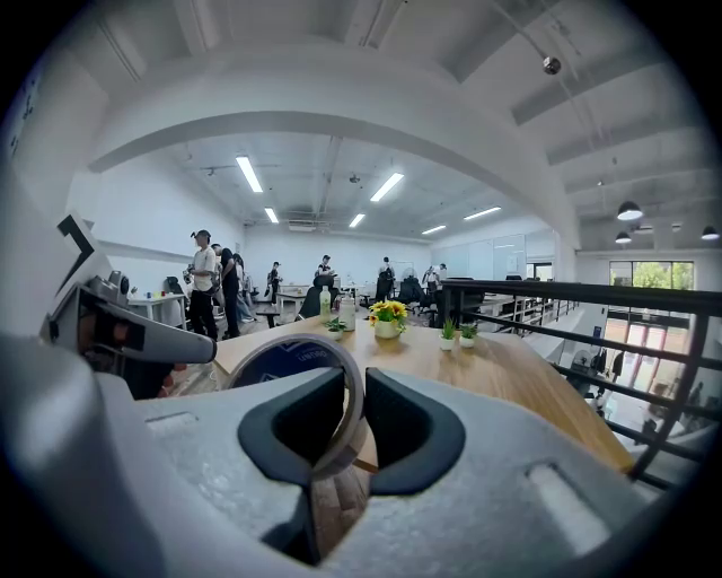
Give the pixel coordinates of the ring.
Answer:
(296, 352)

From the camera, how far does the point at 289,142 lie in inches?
90.69

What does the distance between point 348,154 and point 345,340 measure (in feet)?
11.451

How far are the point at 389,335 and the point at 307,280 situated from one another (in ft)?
16.349

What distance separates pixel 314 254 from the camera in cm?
542.1

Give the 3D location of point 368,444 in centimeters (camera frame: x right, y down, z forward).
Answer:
(1.7, 26.0, 22.3)

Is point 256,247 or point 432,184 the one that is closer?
point 432,184

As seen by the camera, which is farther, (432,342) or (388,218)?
(388,218)

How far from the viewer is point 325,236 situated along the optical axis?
5.463 m

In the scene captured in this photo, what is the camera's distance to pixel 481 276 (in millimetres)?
4412

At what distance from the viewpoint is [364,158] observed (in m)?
2.932

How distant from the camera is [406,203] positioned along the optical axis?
4.716 metres

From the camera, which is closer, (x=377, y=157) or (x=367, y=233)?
(x=377, y=157)

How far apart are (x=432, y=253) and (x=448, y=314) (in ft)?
16.520

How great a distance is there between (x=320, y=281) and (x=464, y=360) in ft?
5.053

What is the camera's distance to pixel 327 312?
3.205 ft

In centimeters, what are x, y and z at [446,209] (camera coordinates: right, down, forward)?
(280.3, -246.8, 479.6)

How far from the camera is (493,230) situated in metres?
4.185
